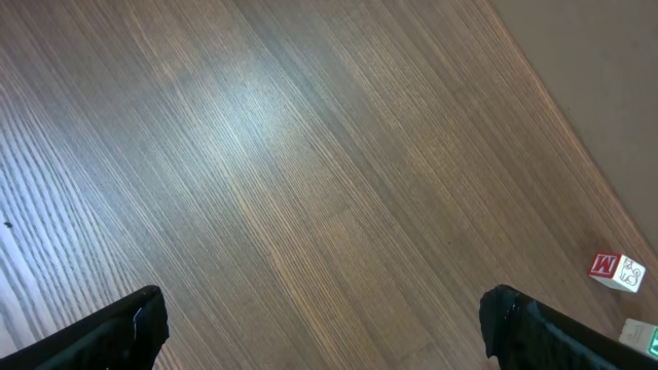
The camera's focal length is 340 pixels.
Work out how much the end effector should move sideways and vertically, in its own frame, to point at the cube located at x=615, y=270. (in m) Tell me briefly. It's 0.300 m right and 0.161 m down.
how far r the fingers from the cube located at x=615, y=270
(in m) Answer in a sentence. The straight-line distance between the gripper tips and the cube located at x=615, y=270 is 0.397 m.
